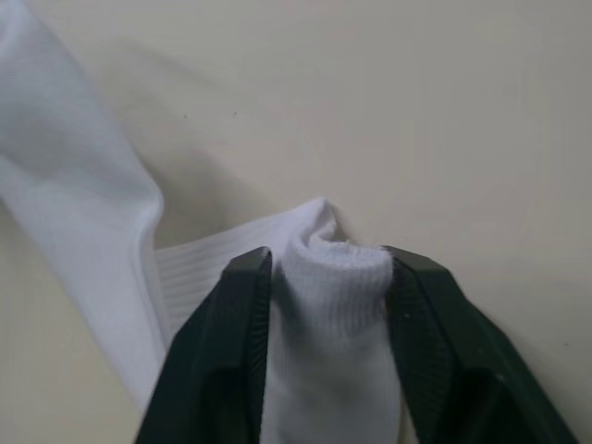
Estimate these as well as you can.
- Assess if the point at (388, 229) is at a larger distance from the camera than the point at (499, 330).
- Yes.
